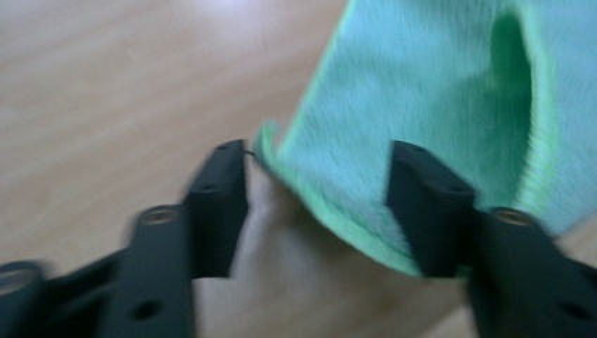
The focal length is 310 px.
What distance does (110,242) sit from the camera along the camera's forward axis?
0.13 meters

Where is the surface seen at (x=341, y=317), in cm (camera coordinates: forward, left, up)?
(11.6, -1.6, -5.6)

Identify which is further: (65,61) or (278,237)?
(65,61)

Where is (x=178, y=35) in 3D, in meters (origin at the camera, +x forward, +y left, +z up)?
(0.172, 0.068, 0.075)

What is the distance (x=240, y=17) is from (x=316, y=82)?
0.219 ft

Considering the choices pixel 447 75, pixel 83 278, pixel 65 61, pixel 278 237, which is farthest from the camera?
pixel 65 61

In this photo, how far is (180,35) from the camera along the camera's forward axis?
172 millimetres

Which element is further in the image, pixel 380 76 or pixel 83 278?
pixel 380 76

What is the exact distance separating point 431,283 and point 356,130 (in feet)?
0.23

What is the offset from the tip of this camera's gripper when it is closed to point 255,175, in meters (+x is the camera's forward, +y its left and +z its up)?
(0.020, 0.028, -0.001)

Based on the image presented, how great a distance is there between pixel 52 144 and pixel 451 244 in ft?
0.58

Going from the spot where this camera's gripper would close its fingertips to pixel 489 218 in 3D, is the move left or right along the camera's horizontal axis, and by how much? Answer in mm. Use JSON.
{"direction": "right", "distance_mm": 34}

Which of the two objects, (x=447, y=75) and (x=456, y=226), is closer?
(x=456, y=226)

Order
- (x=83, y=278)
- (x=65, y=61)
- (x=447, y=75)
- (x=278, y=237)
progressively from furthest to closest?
(x=65, y=61) → (x=447, y=75) → (x=278, y=237) → (x=83, y=278)

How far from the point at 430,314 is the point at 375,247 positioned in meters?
0.04

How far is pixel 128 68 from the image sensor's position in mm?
164

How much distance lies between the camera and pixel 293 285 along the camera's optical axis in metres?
0.12

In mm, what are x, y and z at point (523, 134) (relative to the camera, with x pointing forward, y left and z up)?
(126, -93, 14)

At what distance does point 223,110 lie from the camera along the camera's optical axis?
15.2cm

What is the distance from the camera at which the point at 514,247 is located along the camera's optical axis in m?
0.06

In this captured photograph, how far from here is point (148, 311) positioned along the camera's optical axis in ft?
0.17

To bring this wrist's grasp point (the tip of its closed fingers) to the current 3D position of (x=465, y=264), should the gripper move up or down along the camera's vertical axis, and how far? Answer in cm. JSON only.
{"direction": "down", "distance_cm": 2.3}

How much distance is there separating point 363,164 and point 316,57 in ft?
0.23

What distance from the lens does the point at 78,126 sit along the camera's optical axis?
152 mm

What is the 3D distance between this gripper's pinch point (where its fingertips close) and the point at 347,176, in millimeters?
13

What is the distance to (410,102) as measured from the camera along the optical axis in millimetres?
141

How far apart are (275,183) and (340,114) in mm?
43
